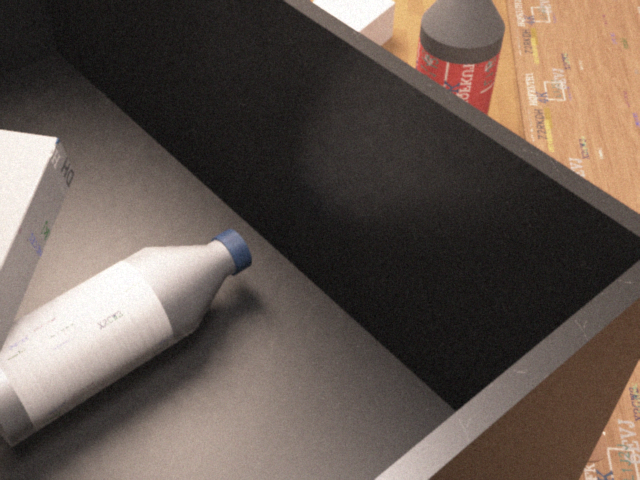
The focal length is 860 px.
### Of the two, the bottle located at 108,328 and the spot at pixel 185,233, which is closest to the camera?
It looks like the bottle located at 108,328 is nearer.

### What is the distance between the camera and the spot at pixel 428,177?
About 44.8 cm from the camera.

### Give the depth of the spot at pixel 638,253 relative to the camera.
That's 36.0 cm.

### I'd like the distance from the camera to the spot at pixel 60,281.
Roughly 61.5 cm from the viewpoint.

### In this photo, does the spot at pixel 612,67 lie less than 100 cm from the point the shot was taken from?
no

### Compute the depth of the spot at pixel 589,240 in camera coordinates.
Somewhere near 37.9 cm.

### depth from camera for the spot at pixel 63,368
Maybe 50.2 cm.

